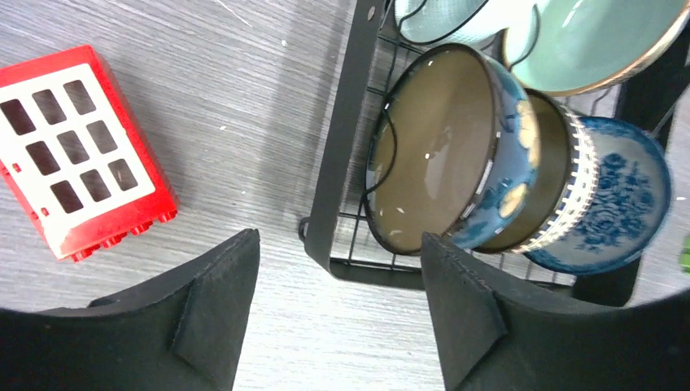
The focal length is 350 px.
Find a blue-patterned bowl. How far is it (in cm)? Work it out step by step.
Pixel: (604, 243)
Edge pixels: (579, 274), (640, 128)
Size in the image = sqrt((640 - 579)^2 + (274 - 128)^2) = 158 px
True size: about 11.0 cm
Distance = focal length * true size / size in the image = 350 * 11.0 / 158 = 24.4 cm
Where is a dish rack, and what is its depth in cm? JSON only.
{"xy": [331, 208], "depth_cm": 21.1}
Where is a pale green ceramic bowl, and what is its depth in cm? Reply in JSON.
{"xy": [602, 37], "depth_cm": 24.7}
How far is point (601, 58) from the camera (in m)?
0.24
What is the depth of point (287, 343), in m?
0.27
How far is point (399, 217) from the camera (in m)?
0.20
